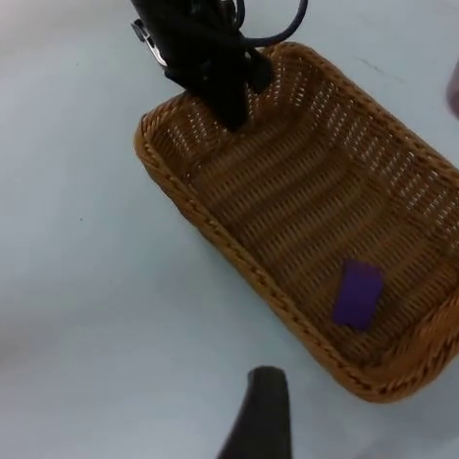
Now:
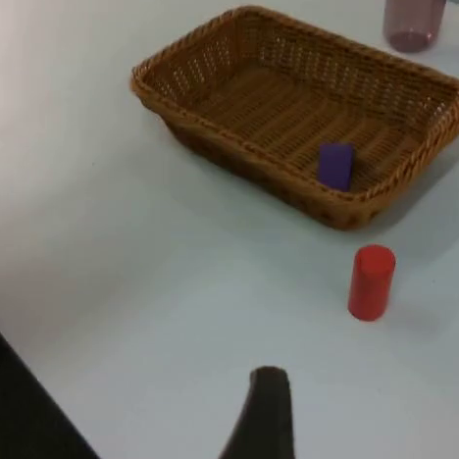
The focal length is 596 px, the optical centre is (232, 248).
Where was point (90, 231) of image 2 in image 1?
[63, 323]
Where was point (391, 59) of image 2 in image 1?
[448, 171]
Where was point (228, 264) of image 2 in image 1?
[212, 402]
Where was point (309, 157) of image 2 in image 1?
[328, 267]
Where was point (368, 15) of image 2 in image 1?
[433, 51]
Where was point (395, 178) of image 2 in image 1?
[426, 366]
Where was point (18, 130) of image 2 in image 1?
out of view
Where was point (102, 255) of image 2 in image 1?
[72, 361]
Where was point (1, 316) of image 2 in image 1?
out of view
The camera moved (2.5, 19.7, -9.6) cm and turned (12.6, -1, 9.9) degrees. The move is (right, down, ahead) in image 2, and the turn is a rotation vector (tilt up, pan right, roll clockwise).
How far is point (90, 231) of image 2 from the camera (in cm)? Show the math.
Match in image 1: (63, 323)
Lens distortion: small
With the camera's turn undone = (63, 323) rotated by (-12.6, 1, -9.9) degrees = (92, 490)
Shift in y = 490 − 231 = 259 px
Pixels from centre = 490 − 248 = 242 px
Depth = (focal length × move down − pixels from centre × move ahead) ÷ shift = (596 × 19.7 − 242 × (-9.6)) ÷ 259 = (11741.2 − (-2323.2)) ÷ 259 = 14064.4 ÷ 259 = 54.3 cm
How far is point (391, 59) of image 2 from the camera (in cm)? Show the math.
Match in image 1: (448, 171)
Lens distortion: small
With the camera's turn undone = (448, 171) rotated by (-12.6, 1, -9.9) degrees = (452, 265)
Shift in y = 265 − 59 = 206 px
Pixels from centre = 265 − 248 = 17 px
Depth = (focal length × move down − pixels from centre × move ahead) ÷ shift = (596 × 19.7 − 17 × (-9.6)) ÷ 206 = (11741.2 − (-163.2)) ÷ 206 = 11904.4 ÷ 206 = 57.8 cm
